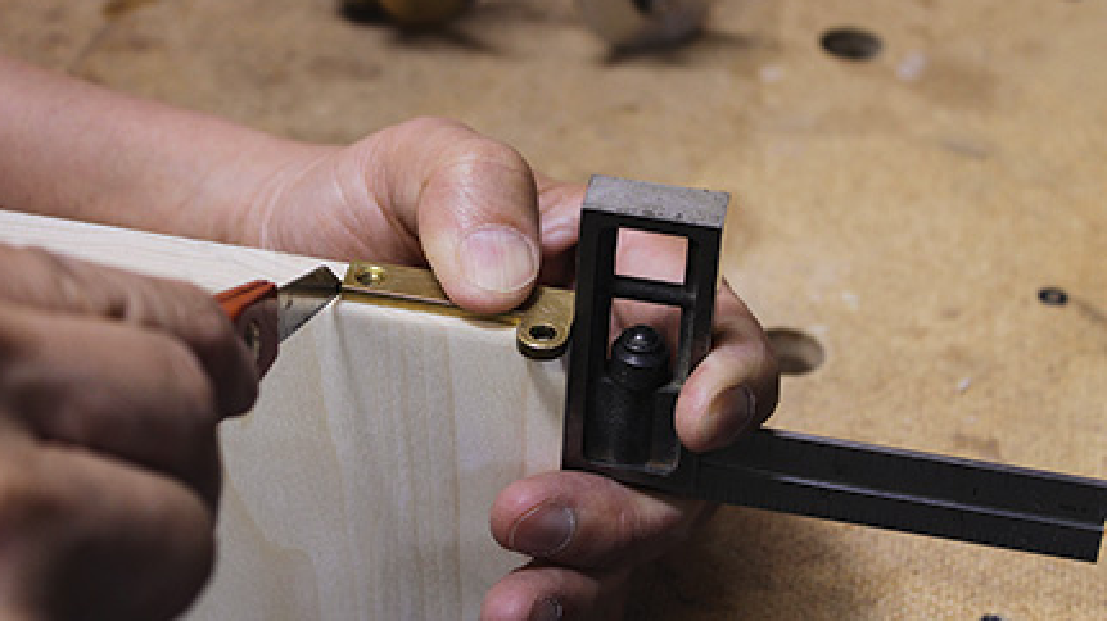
Input: distance from camera to the brass tool at (432, 298)?
Output: Approximately 380 millimetres
